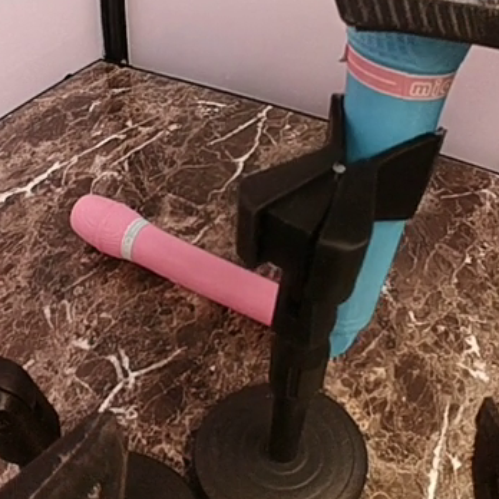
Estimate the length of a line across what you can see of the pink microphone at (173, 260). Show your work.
Real span ≈ 3.2 cm
Edge pixels: (165, 277), (183, 241)
Apparent span = sqrt((183 - 165)^2 + (277 - 241)^2) = 40 px
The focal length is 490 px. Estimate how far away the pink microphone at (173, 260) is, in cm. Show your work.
Depth = focal length * real span / apparent span = 490 * 3.2 / 40 = 39.2 cm
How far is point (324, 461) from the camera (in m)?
0.261
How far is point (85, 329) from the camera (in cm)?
34.1
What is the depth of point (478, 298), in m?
0.393
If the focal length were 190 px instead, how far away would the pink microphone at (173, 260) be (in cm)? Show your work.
Depth = focal length * real span / apparent span = 190 * 3.2 / 40 = 15.2 cm
